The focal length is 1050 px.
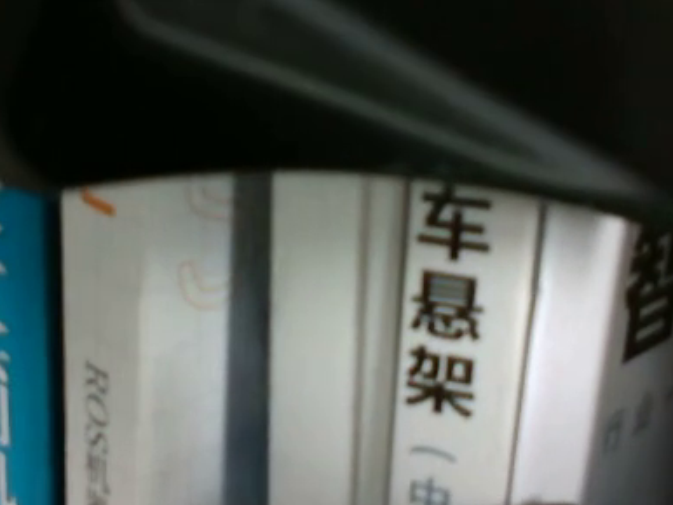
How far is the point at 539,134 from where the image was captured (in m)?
0.079

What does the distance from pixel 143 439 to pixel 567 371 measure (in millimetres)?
53

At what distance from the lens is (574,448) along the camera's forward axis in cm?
12.1

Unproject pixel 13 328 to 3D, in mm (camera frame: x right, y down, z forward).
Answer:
(-46, 11, 147)

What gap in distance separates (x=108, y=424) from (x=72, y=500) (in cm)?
1.8

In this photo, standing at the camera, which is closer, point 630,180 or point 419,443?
point 630,180

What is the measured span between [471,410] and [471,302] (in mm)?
12

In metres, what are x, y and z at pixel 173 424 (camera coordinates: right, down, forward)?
(-0.021, 0.022, 0.134)

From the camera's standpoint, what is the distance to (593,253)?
4.34 inches

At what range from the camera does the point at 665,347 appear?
0.134 m

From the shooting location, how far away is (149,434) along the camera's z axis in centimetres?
13.2

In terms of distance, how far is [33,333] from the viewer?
0.481 feet

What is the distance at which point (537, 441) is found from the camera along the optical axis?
11.4 cm

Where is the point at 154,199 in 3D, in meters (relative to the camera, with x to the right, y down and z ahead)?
(-0.021, -0.006, 0.120)

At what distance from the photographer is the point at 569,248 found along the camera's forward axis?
107mm

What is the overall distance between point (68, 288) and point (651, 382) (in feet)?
0.243

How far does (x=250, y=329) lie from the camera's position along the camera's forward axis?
0.138m

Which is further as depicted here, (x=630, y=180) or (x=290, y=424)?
(x=290, y=424)
